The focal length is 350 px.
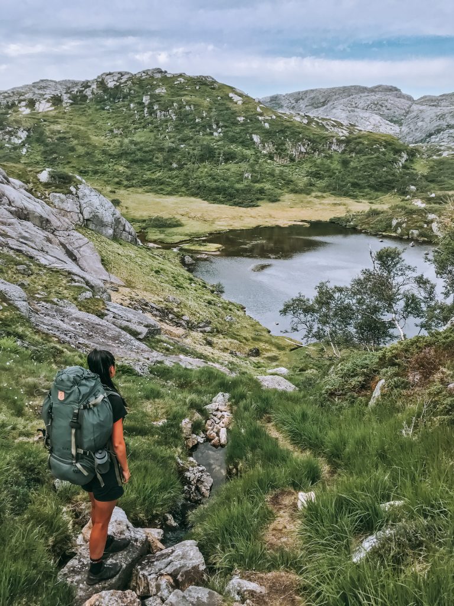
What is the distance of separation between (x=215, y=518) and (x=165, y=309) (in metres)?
27.6

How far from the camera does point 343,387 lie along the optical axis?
9.59 m

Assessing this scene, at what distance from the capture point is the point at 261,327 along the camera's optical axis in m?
41.2

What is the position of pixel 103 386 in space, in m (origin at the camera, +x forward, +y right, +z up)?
(4.48, -1.57, -1.06)

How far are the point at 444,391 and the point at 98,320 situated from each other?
16242 millimetres

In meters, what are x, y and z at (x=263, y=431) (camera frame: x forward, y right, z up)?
(7.91, 0.83, -2.88)

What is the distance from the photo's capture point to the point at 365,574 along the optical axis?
2.99 meters

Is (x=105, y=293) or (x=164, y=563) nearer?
(x=164, y=563)

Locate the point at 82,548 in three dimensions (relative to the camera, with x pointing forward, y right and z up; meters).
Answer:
(4.53, -1.86, -3.16)

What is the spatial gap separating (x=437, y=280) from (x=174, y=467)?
58.1m

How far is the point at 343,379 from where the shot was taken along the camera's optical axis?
9984mm

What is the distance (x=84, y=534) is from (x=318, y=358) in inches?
1085

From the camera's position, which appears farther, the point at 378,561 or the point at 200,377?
the point at 200,377

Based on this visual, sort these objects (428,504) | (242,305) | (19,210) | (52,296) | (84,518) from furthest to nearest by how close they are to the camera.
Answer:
(242,305), (19,210), (52,296), (84,518), (428,504)

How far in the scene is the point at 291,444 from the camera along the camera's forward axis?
7.35 metres

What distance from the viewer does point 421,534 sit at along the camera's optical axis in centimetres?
332

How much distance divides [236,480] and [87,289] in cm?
1867

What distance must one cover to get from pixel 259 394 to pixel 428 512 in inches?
288

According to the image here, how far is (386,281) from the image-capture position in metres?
29.7

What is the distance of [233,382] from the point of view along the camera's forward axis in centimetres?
1330

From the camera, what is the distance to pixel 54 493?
5.42 m

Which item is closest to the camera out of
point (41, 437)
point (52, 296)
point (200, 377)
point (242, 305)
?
point (41, 437)

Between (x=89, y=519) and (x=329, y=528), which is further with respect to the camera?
(x=89, y=519)
